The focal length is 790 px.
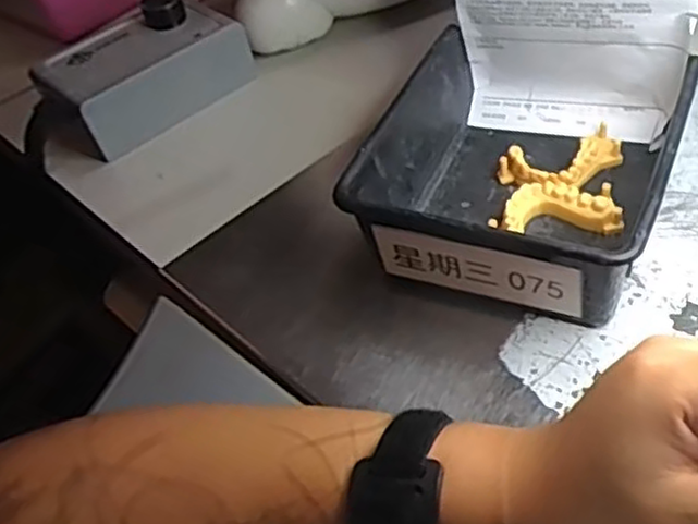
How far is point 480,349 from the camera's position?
0.409 metres

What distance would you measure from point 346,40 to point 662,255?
0.336m

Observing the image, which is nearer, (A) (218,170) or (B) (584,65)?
(B) (584,65)

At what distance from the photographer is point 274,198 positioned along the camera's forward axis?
529 mm

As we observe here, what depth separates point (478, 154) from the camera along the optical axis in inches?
20.25

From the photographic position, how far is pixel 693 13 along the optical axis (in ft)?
1.385

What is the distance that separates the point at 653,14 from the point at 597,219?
0.414 ft

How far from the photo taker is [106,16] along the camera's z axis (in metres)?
0.712

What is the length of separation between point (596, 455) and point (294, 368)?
0.683ft

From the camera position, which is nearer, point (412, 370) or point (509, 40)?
point (412, 370)

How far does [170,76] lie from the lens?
0.595m

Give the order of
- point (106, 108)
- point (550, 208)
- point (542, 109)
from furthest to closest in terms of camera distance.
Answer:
point (106, 108) → point (542, 109) → point (550, 208)

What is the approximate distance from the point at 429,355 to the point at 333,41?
1.086ft

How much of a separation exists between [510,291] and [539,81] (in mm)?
178

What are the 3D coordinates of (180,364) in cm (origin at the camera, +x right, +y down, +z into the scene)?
(-9.4, 5.9, 48.2)

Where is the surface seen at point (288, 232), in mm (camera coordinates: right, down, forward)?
(-35, -18, 507)

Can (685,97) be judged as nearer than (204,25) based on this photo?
Yes

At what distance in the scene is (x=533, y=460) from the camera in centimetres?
28.9

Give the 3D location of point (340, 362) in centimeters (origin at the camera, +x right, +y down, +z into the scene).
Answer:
(-0.2, 5.3, 42.5)

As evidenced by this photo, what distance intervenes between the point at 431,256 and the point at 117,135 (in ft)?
0.909

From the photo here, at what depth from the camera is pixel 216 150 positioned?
0.574 metres

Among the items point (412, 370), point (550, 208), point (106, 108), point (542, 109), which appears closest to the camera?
point (412, 370)

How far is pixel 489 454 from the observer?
301 millimetres
